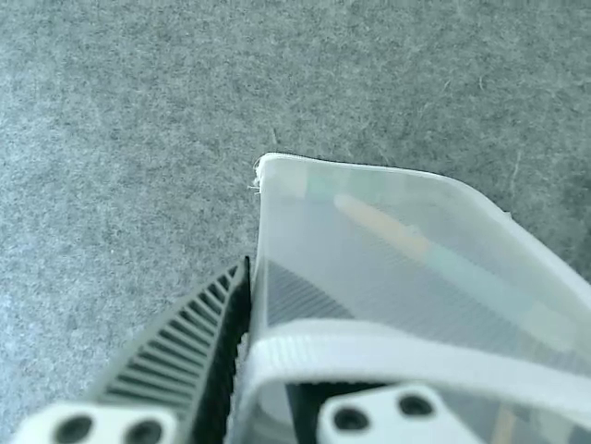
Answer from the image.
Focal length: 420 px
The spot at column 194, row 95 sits 30.6 centimeters from the camera.
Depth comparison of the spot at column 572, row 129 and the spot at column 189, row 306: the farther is the spot at column 572, row 129.
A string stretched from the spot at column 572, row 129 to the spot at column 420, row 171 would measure 11.9 centimeters.
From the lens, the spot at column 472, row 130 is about 30.4 centimeters away.
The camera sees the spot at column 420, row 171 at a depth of 29.6 centimeters.
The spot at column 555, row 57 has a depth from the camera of 31.9 centimeters.
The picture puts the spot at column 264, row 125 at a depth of 30.2 centimeters.
